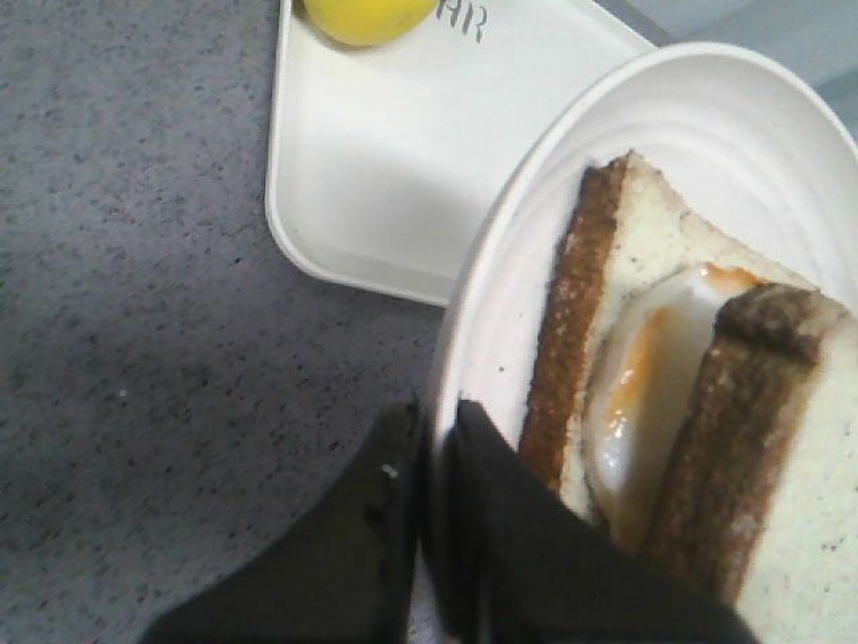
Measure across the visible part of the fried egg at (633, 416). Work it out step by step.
Actual size ≈ 5.9 cm
Opposite edges: (595, 508), (698, 264)
Apparent size = √((698 − 595)² + (508 − 264)²) = 265 px
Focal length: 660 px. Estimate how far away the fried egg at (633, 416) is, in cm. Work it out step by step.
Distance from the camera = focal length × actual size ÷ apparent size = 660 × 5.9 ÷ 265 = 14.7 cm
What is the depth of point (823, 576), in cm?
13.1
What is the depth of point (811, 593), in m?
0.129
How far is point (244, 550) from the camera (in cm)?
25.2
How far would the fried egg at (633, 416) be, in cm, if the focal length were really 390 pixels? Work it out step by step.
Distance from the camera = focal length × actual size ÷ apparent size = 390 × 5.9 ÷ 265 = 8.7 cm
